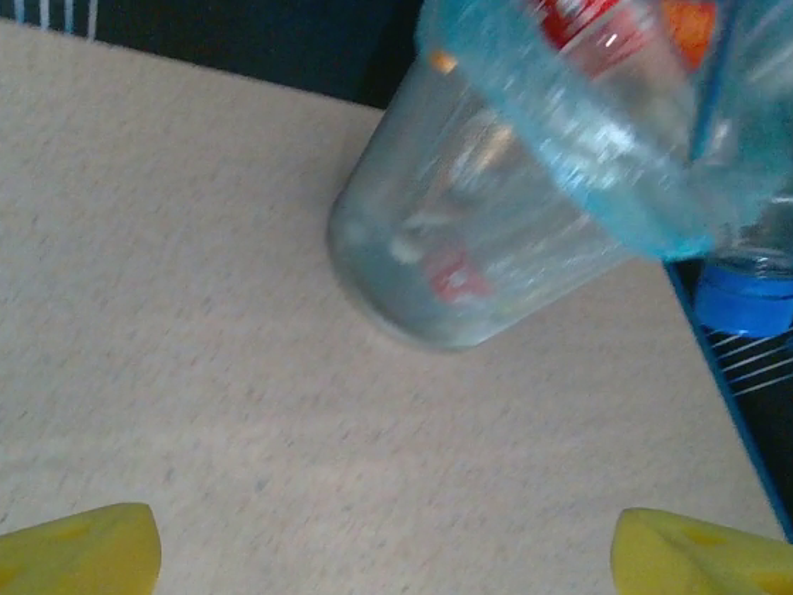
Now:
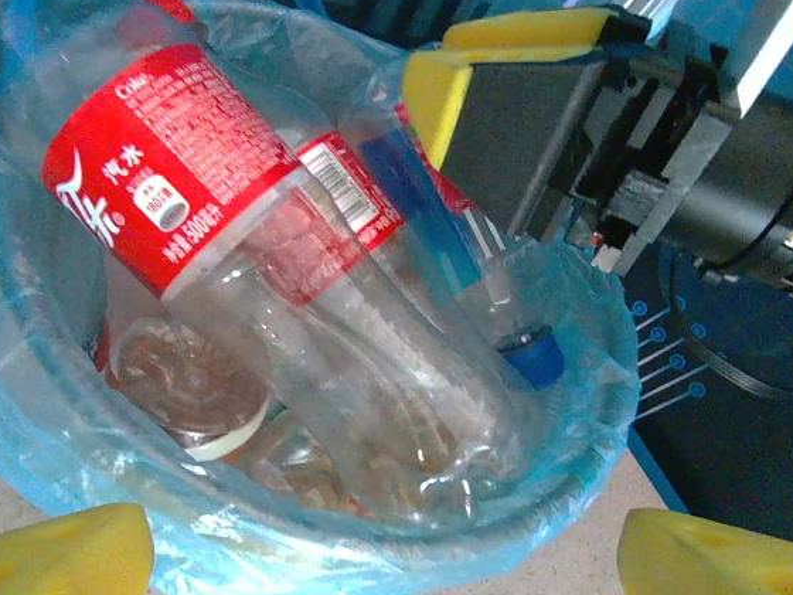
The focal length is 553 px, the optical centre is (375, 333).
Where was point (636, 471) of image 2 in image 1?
[732, 430]
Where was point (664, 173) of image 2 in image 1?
out of view
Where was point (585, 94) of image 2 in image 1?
out of view
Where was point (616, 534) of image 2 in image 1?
[705, 465]
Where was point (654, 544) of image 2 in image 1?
on the gripper
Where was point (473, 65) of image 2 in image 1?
out of view
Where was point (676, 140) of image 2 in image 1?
out of view
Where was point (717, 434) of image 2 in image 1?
out of view
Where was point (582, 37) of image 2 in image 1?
out of view
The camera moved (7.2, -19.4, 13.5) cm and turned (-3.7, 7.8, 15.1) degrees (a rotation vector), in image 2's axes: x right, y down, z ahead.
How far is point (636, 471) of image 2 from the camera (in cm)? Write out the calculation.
Same point in image 1: (732, 430)
Lens distortion: small
With the camera's turn undone = (732, 430) rotated by (3.7, -7.8, -15.1) degrees = (640, 309)
Parallax in y = 309 - 471 = -162 px
Pixels from centre = 309 - 333 = -24 px
Depth = (focal length * move down - pixels from centre * move ahead) / parallax = (553 * (-19.4) - (-24) * 13.5) / (-162) = (-10728.2 - (-324)) / (-162) = -10404.2 / (-162) = 64.2 cm
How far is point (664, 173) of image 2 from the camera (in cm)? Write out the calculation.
Same point in image 1: out of view, so can't triangulate
Estimated depth: about 15.7 cm
